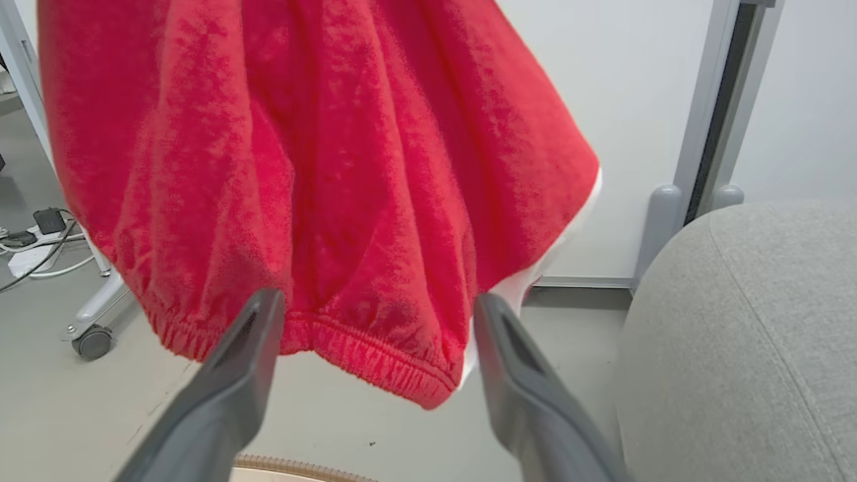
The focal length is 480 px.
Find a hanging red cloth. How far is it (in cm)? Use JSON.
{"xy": [307, 127], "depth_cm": 14.4}
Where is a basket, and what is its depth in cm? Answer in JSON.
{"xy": [347, 477], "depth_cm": 43.3}
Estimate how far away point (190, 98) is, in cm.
12.5
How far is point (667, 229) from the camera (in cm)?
70.9
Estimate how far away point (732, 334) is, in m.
0.315
